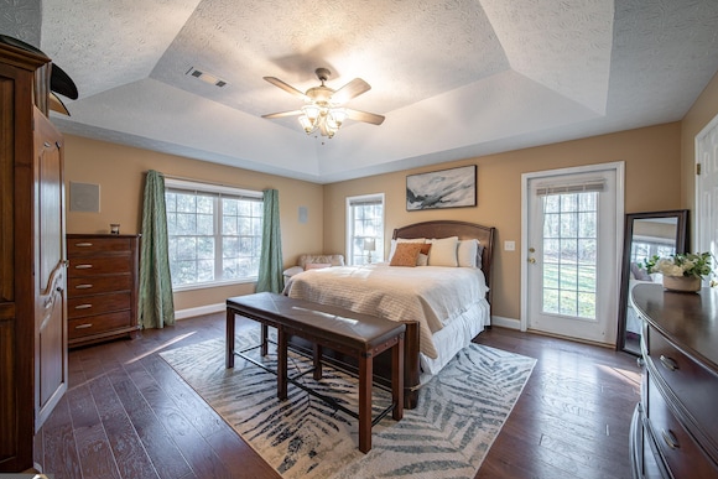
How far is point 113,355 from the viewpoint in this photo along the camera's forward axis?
3.11 m

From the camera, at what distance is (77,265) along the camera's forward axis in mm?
3198

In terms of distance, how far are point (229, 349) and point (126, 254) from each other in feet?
6.32

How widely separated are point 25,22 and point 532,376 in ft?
14.4

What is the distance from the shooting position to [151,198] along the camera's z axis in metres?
3.97

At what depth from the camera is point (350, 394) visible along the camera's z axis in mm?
2304

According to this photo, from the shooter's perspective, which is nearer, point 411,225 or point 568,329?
point 568,329

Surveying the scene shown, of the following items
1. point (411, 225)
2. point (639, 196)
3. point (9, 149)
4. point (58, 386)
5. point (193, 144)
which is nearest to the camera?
point (9, 149)

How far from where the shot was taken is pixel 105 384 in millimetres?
2526

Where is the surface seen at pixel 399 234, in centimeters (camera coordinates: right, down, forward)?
(70, -9, 480)

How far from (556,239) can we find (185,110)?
4.85 metres

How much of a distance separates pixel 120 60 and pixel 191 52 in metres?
0.56

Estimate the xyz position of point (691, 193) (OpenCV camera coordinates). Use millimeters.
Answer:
(3039, -419, 2464)

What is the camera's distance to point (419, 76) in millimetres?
2912

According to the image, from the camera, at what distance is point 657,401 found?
110cm

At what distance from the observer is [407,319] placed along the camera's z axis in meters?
2.19

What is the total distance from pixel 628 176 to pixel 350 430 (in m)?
3.75

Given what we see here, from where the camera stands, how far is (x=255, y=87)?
324 centimetres

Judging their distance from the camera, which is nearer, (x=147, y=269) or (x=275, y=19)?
(x=275, y=19)

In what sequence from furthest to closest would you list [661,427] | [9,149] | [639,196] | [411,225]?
[411,225], [639,196], [9,149], [661,427]

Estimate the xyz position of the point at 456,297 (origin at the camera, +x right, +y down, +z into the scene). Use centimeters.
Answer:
(95, 56, 273)

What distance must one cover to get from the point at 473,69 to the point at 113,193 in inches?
177

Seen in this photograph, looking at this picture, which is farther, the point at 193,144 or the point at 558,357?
the point at 193,144
